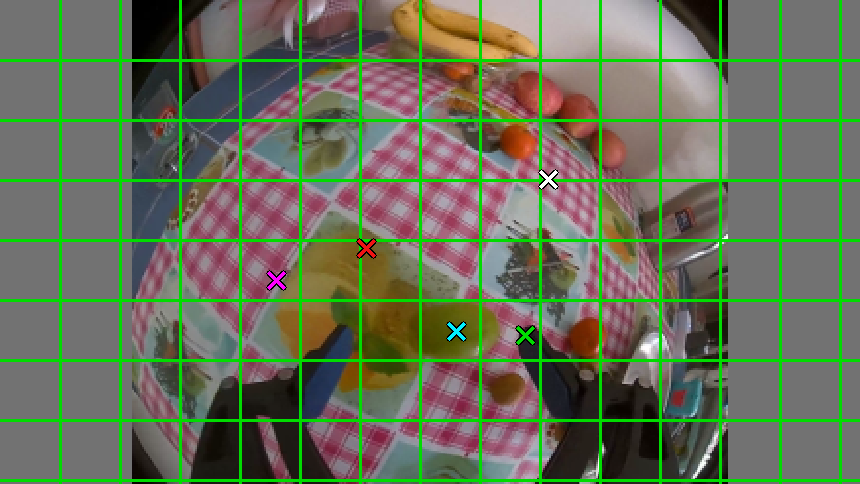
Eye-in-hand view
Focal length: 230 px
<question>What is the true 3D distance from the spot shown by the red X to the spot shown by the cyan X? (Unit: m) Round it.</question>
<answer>~0.08 m</answer>
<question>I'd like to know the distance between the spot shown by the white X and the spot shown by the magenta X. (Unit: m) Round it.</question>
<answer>~0.28 m</answer>
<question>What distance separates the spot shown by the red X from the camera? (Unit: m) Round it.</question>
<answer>~0.16 m</answer>
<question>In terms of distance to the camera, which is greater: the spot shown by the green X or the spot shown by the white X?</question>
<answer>the spot shown by the white X</answer>
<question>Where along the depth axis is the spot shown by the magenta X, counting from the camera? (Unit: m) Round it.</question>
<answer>~0.13 m</answer>
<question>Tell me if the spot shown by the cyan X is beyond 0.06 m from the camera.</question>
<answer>yep</answer>
